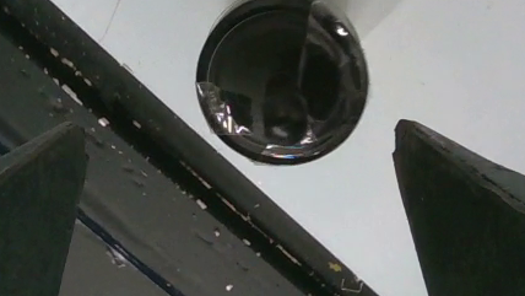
width across the black-lidded jar (cm): 6
farther object (the black-lidded jar | the black rail): black rail
